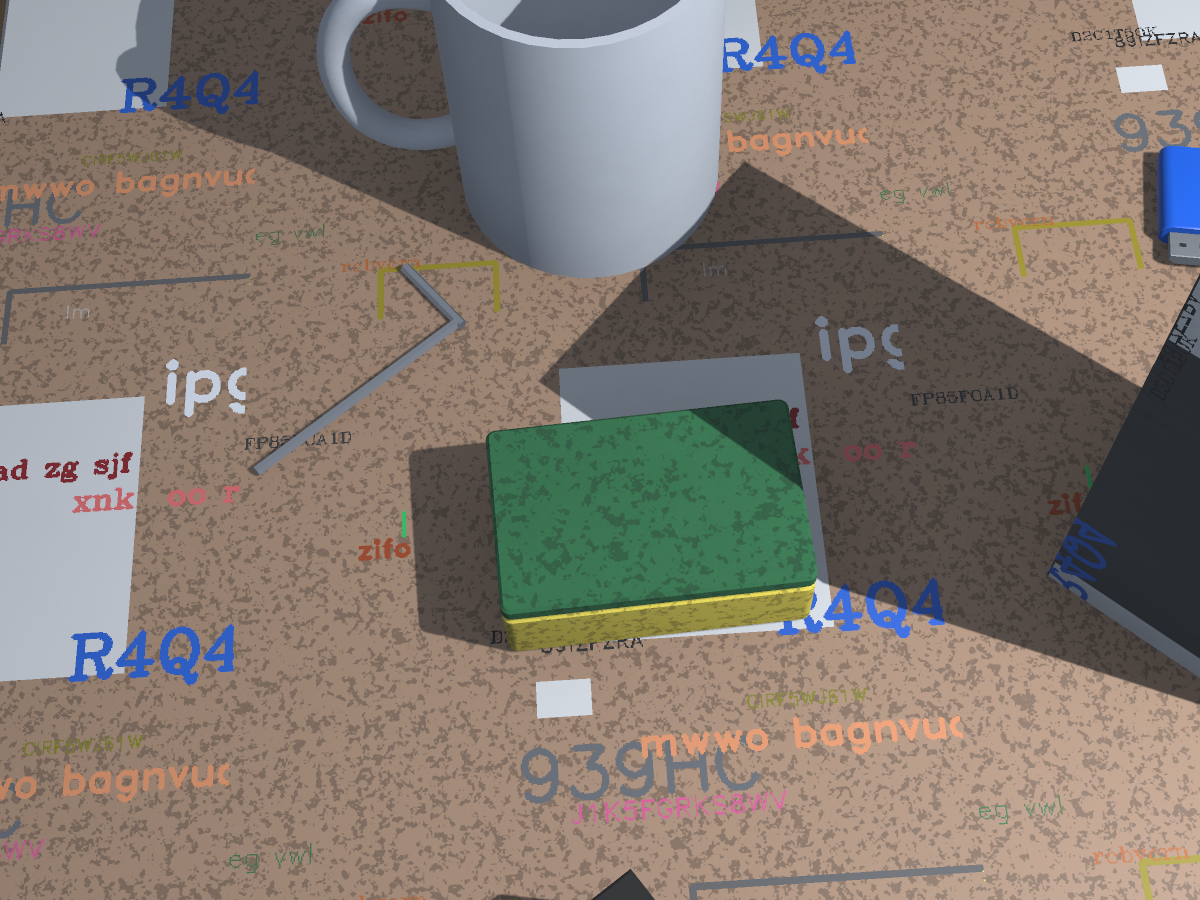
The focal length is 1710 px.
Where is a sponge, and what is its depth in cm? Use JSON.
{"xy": [649, 525], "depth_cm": 47.2}
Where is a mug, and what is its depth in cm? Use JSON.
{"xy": [563, 120], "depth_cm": 47.5}
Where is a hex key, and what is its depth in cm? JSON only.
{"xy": [379, 378], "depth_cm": 52.9}
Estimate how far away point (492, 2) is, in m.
0.533
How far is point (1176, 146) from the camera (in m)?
0.550
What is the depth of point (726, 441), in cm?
48.3
